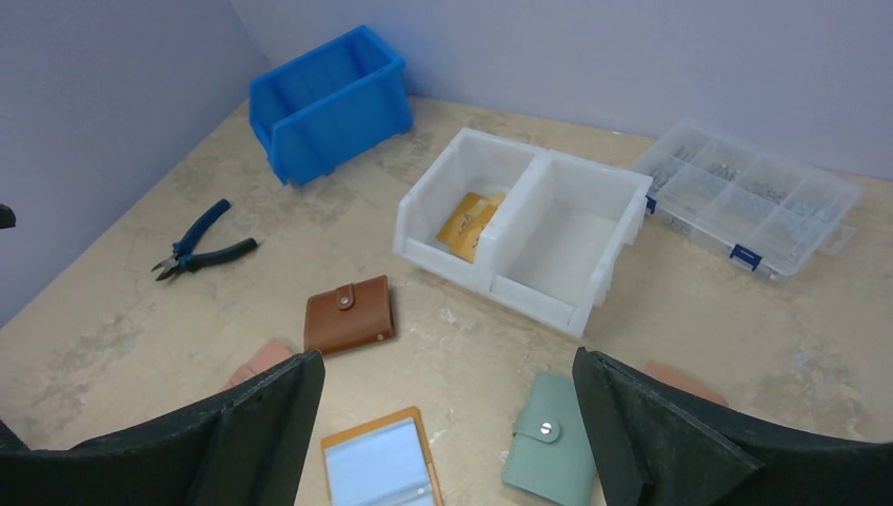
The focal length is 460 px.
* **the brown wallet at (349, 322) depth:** 52.7 cm
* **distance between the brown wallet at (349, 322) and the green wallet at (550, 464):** 26.6 cm
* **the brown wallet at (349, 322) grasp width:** 10.5 cm
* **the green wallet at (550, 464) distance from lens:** 38.9 cm
